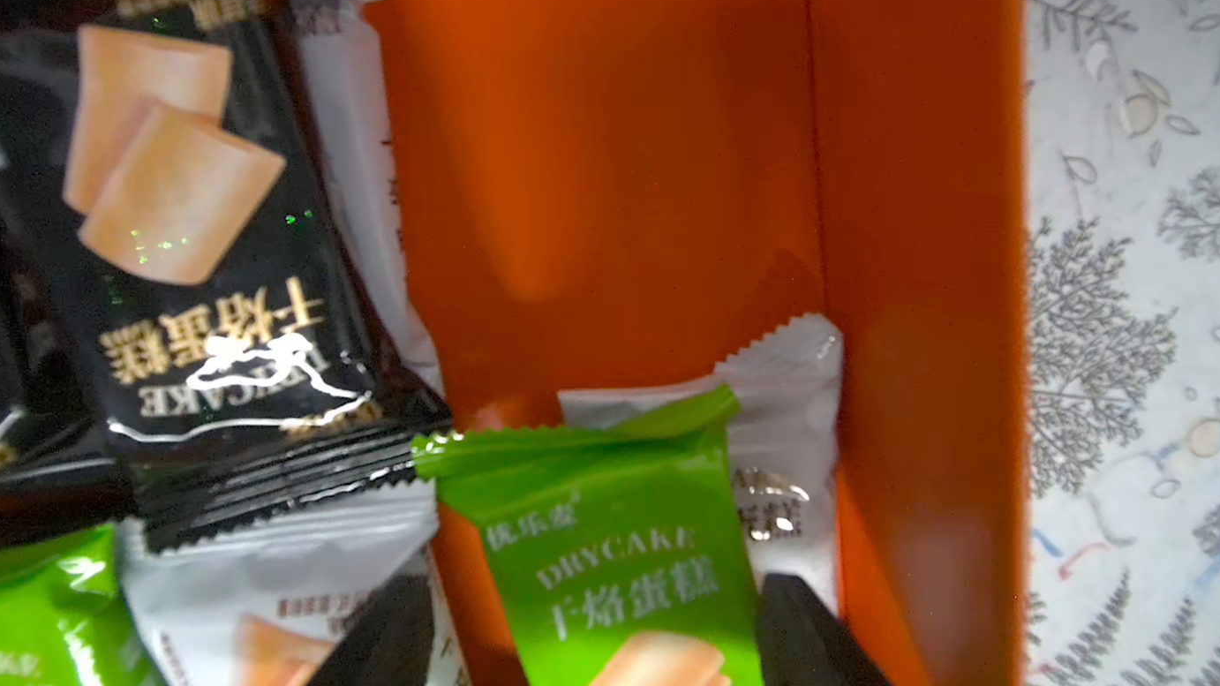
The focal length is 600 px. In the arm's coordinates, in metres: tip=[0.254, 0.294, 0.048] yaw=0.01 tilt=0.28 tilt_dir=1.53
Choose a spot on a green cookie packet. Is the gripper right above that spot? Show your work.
Green cookie packet: at (628, 657)
Spot straight below the gripper: (597, 588)
Offset right in the picture ≈ 0.005 m
Offset up in the picture ≈ -0.012 m
Picture right, in the arm's axes = (cos(yaw), sin(yaw)) = (cos(0.01), sin(0.01)) = (1.000, 0.010)
Picture up, in the arm's axes = (-sin(yaw), cos(yaw)) = (-0.010, 1.000)
Move = offset right × picture right + offset up × picture up = 0.005 × (1.000, 0.010) + (-0.012) × (-0.010, 1.000) = (0.005, -0.012) m
New position = tip + move = (0.254, 0.294) + (0.005, -0.012) = (0.259, 0.282) m
Length of the move = √(0.005² + (-0.012)²) = 0.013 m
Lined up (within 0.02 m)? 0.013 < 0.02, so yes
